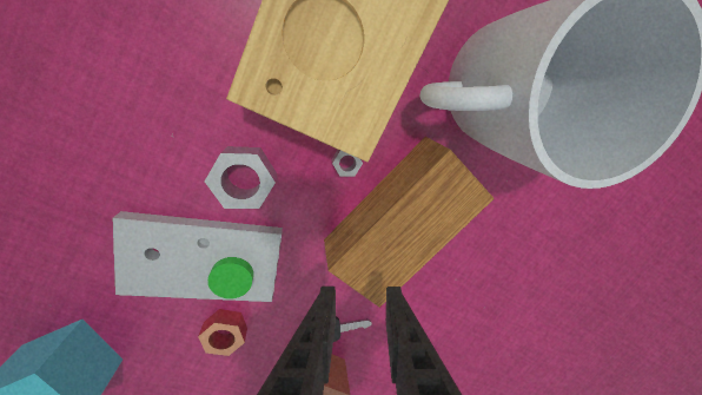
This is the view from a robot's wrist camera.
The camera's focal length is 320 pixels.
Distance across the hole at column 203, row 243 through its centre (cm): 0.7cm
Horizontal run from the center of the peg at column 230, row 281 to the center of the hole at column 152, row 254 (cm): 4.7cm
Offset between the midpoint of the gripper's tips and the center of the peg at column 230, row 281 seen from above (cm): 7.4cm
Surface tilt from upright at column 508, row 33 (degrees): 2 deg
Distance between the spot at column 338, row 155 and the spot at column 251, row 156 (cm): 4.9cm
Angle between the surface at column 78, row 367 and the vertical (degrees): 0 deg
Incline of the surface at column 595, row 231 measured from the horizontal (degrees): 0 deg
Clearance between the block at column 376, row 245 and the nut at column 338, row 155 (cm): 1.8cm
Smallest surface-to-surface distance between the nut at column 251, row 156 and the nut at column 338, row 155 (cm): 3.4cm
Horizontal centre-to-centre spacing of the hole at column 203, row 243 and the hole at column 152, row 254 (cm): 2.9cm
